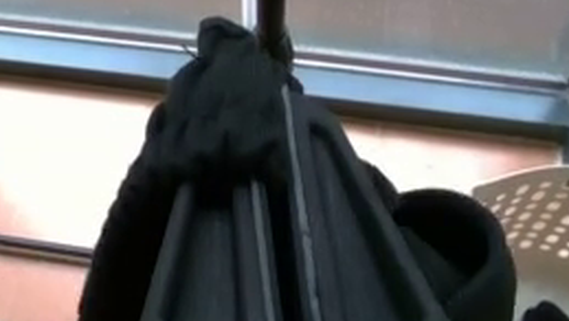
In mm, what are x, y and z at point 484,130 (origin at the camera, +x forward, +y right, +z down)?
(1369, 371, -57)

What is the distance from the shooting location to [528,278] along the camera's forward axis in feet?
4.074

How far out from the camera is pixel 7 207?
4.136ft

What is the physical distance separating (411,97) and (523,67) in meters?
0.210

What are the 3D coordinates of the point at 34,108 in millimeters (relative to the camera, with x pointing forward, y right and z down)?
(1353, -490, -102)

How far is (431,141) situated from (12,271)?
0.801m

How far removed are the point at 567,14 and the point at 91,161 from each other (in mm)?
865

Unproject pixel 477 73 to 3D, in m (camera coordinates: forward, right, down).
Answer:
(1.365, 0.358, -0.163)

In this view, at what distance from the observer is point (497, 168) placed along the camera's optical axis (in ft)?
4.433

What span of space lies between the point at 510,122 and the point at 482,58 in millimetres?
127

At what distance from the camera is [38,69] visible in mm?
1345

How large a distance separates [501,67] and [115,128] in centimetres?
73.1

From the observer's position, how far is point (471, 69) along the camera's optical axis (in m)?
1.359

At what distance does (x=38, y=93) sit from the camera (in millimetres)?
1369

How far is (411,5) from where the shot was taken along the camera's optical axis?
1.221 metres

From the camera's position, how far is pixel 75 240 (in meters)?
1.242

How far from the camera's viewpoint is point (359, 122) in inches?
54.26
